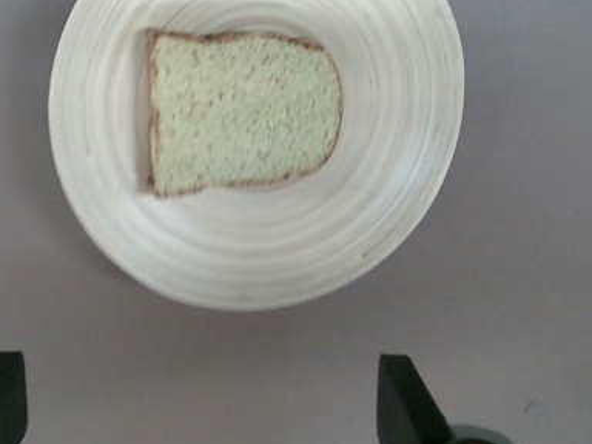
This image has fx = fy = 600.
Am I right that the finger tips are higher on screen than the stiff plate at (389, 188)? No.
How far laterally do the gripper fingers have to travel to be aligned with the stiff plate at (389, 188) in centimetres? About 12.8 centimetres to the right, I think.
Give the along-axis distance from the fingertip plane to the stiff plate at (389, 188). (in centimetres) Still 31.2 centimetres.
